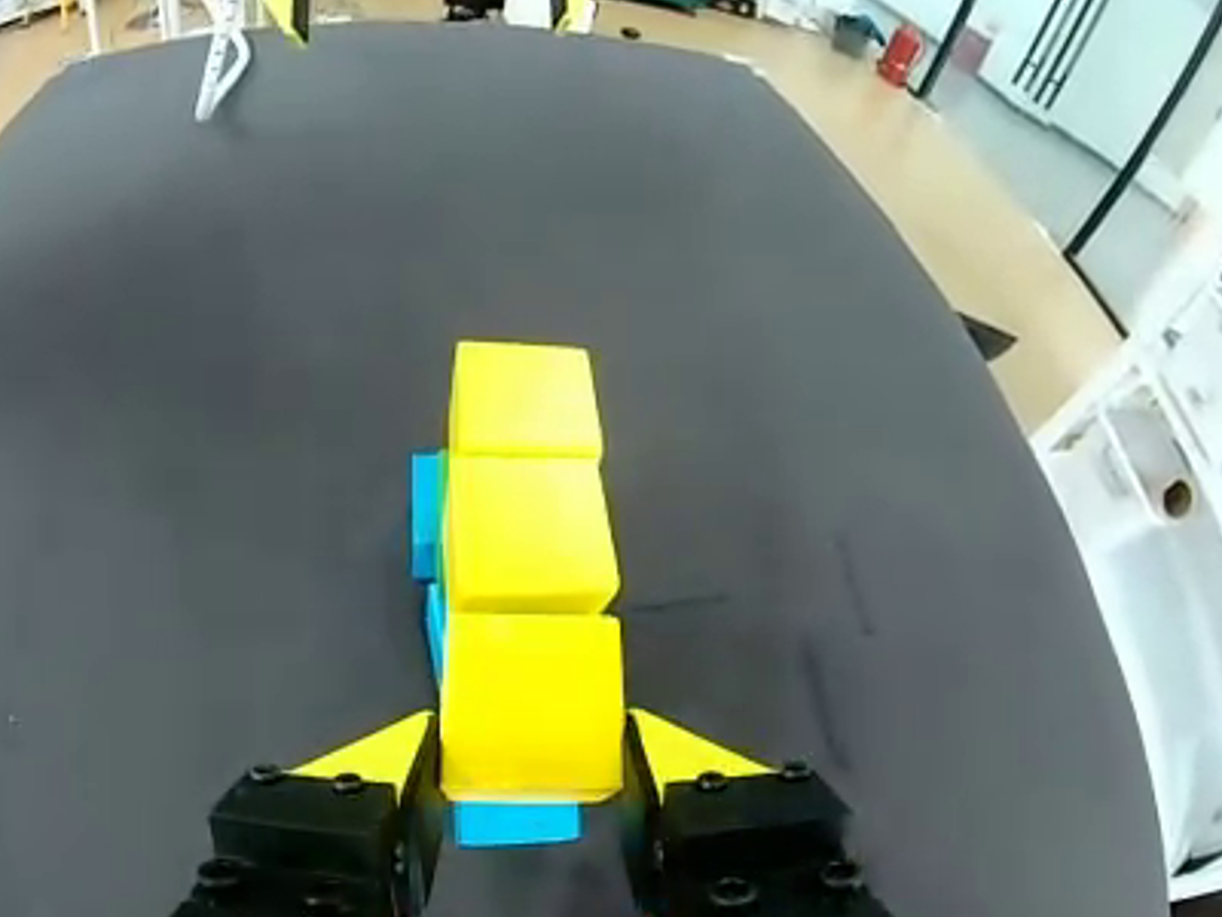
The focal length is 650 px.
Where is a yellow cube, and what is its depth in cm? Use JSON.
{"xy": [530, 692], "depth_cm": 10.5}
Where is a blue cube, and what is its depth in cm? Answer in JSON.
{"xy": [484, 826], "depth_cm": 14.4}
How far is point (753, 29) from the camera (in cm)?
323.0
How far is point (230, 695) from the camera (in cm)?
17.2
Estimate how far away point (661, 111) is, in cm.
42.0
